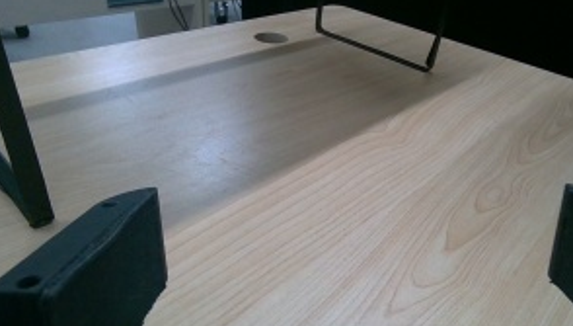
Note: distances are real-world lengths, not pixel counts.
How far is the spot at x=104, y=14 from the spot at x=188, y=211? The 3D distance between the spot at x=104, y=14 and the spot at x=188, y=211 comes to 1.526 m.
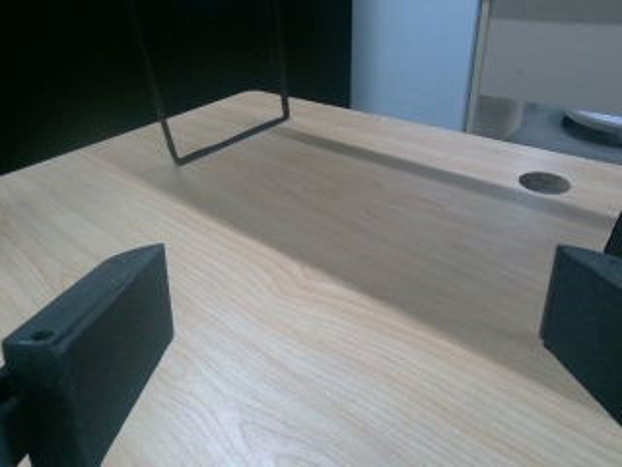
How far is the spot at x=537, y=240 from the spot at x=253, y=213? The 3D distance between the spot at x=537, y=240 and the spot at x=253, y=213 comes to 0.288 m.
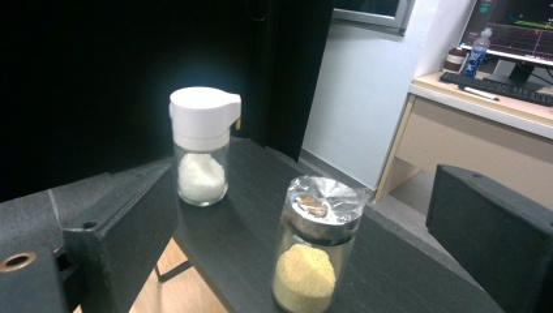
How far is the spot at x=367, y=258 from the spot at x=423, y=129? The 3D distance between the spot at x=367, y=258 and the spot at x=423, y=129 comes to 1.332 m.
